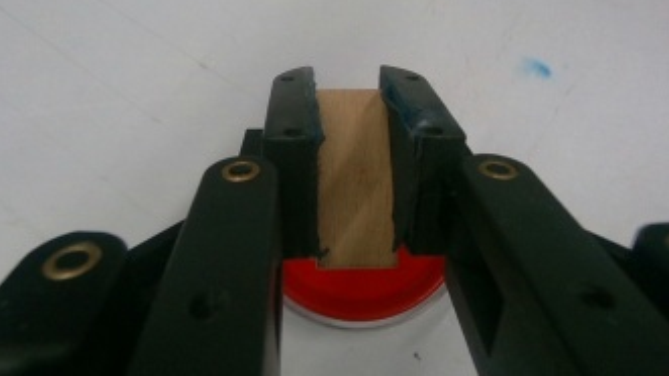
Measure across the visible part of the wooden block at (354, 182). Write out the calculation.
Real size ≈ 3.9 cm
Edge pixels: (351, 92), (358, 268)
Size in pixels = √((358 - 351)² + (268 - 92)²) = 176 px
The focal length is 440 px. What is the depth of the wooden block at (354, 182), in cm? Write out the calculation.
Depth = focal length × real size / size in pixels = 440 × 3.9 / 176 = 9.8 cm
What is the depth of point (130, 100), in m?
0.183
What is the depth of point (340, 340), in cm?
14.7
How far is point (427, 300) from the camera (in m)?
0.138
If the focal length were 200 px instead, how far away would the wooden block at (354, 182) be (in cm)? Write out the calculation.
Depth = focal length × real size / size in pixels = 200 × 3.9 / 176 = 4.4 cm
